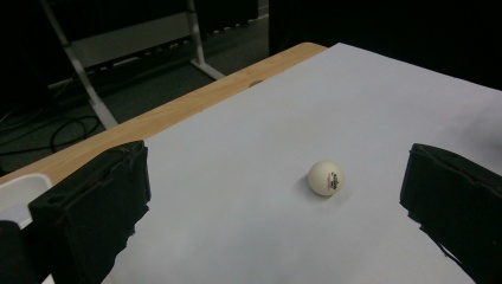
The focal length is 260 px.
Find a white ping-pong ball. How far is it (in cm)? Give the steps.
Pixel: (324, 176)
Edges: (313, 165), (338, 189)
Apparent size = √((338 - 313)² + (189 - 165)²) = 35 px
Actual size ≈ 3.6 cm
Distance = focal length · actual size / apparent size = 260 · 3.6 / 35 = 26.7 cm
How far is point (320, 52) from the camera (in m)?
0.63
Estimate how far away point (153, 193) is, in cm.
31.2
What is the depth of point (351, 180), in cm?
31.5
